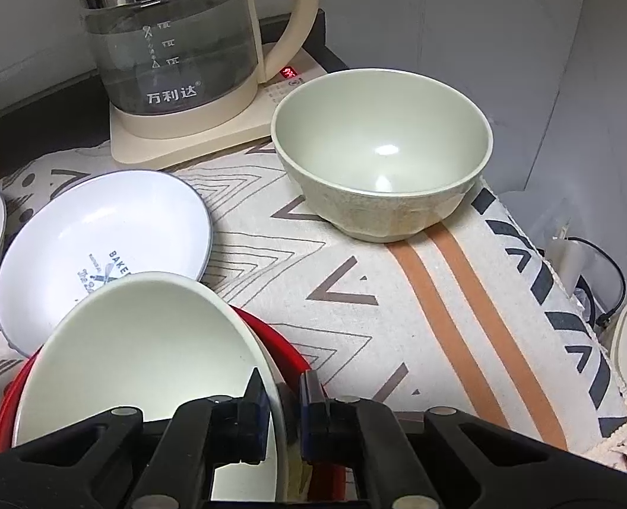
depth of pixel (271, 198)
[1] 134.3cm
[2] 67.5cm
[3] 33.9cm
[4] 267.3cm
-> 3
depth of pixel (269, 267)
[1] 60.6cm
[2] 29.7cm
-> 2
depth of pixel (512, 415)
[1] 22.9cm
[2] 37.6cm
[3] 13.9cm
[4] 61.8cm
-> 1
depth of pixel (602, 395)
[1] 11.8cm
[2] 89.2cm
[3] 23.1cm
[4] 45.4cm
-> 3
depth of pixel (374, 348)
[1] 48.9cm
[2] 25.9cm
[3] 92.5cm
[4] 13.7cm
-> 2
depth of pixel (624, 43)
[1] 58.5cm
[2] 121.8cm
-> 1
